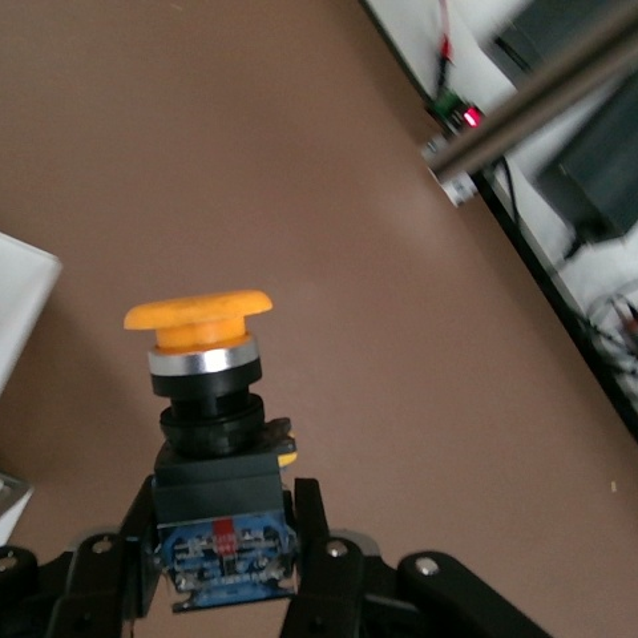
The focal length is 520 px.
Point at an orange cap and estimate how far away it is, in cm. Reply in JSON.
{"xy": [190, 324], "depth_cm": 12.6}
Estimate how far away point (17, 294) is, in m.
0.33
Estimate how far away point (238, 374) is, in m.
0.13
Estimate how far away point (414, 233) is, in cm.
59.9
